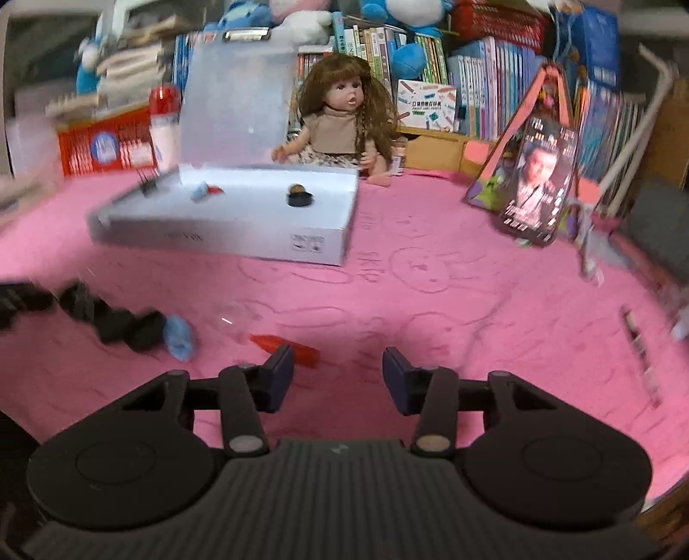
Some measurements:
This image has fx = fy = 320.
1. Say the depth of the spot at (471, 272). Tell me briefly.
29.5 centimeters, roughly.
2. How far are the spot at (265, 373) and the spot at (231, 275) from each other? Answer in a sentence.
They're about 18.2 centimeters apart.
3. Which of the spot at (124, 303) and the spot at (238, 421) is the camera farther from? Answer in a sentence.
The spot at (124, 303) lies farther out.
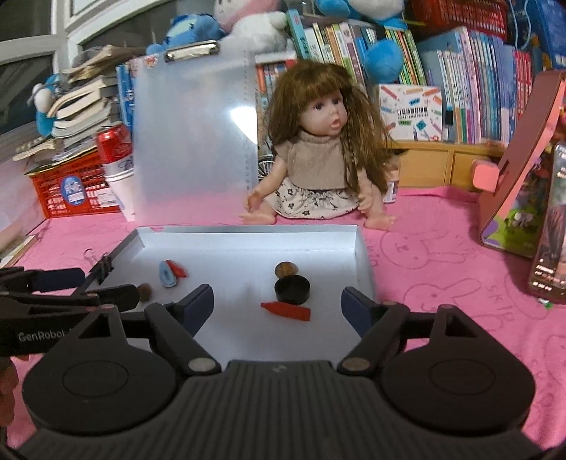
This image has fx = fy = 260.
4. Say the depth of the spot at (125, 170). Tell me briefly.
40.0 centimeters, roughly.
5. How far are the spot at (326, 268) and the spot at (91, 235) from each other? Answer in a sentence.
They're about 43.5 centimeters apart.
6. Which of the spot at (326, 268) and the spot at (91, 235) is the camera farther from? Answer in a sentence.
The spot at (91, 235) lies farther out.
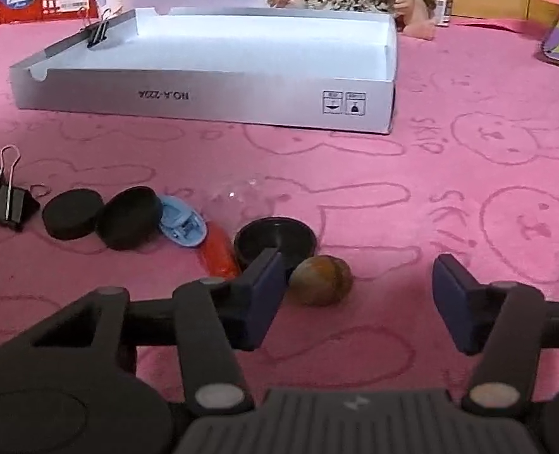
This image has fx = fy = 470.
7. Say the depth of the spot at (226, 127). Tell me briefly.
30.3 centimeters, roughly.
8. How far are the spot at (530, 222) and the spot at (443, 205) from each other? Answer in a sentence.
They're about 4.6 centimeters apart.
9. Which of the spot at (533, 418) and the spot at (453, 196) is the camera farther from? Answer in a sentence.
The spot at (453, 196) lies farther out.
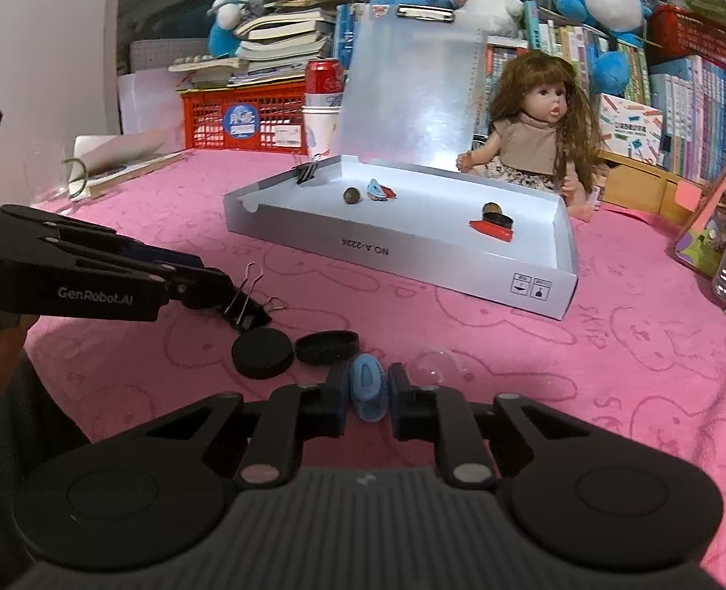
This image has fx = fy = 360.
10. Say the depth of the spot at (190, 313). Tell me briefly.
22.2 centimeters, roughly.
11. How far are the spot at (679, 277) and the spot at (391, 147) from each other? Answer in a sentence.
They're about 45.6 centimeters apart.
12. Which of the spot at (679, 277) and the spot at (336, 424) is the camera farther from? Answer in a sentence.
The spot at (679, 277) lies farther out.
